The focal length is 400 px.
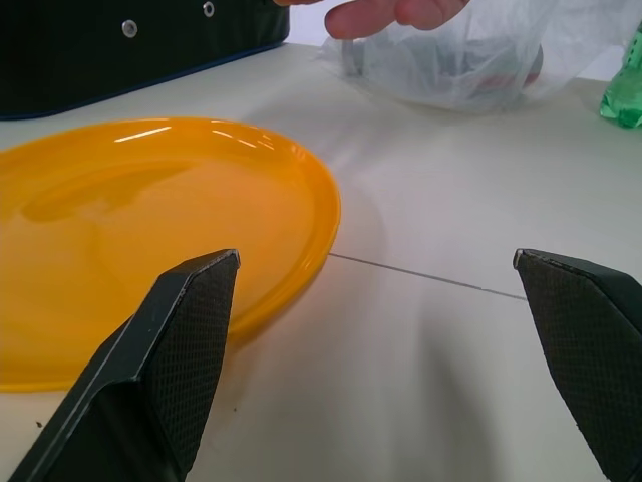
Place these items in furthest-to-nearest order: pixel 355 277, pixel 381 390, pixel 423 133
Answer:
1. pixel 423 133
2. pixel 355 277
3. pixel 381 390

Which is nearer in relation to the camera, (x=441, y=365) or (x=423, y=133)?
(x=441, y=365)

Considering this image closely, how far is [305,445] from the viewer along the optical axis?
0.122 m

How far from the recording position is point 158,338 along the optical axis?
2.44 inches

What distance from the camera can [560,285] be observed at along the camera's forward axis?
83 mm

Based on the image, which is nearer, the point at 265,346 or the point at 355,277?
the point at 265,346

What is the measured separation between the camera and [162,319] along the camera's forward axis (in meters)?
0.065

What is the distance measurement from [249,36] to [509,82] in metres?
0.314

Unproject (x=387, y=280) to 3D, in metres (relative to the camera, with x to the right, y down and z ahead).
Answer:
(0.033, 0.018, 0.182)

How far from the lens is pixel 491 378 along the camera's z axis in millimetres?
144

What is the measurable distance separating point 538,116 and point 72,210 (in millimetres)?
386

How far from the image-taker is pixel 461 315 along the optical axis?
0.167 meters

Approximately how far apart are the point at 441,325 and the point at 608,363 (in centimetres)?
9.5

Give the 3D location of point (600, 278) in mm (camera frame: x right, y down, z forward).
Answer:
(54, 7, 74)

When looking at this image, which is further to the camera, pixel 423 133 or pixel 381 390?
pixel 423 133

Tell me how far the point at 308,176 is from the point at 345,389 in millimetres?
132

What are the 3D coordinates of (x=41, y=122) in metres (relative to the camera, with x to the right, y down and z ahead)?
(-0.227, -0.098, 0.323)

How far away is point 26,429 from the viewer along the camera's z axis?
0.123m

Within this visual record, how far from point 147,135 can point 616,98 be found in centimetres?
40.5

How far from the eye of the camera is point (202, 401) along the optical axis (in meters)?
0.075

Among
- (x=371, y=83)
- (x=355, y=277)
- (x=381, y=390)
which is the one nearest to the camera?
(x=381, y=390)

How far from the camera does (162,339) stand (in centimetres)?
6.2
